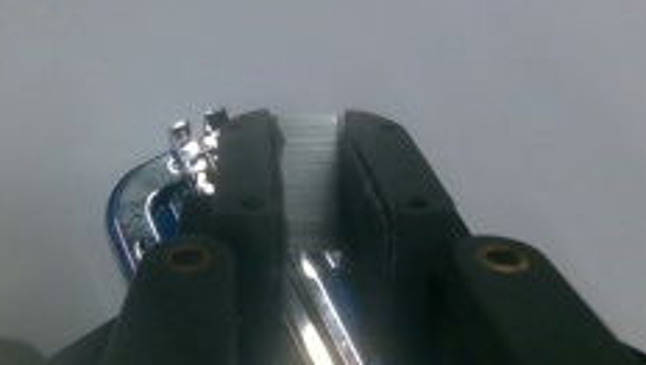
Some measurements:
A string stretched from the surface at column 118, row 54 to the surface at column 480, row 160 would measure 12 centimetres.
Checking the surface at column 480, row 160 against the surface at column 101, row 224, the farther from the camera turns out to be the surface at column 480, row 160.
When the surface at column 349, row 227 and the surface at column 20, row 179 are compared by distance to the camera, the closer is the surface at column 349, row 227.
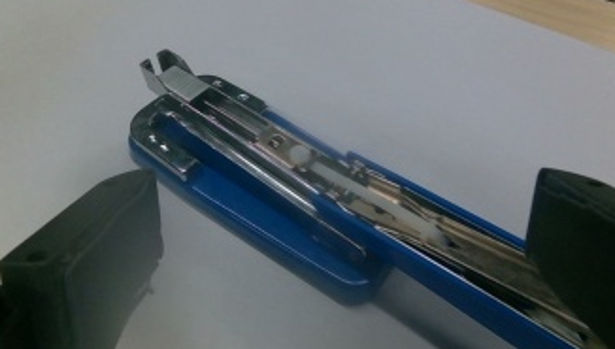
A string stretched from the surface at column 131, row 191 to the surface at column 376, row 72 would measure 17 centimetres.
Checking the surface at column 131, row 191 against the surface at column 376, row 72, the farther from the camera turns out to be the surface at column 376, row 72.
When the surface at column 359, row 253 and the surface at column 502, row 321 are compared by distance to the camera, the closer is the surface at column 502, row 321.
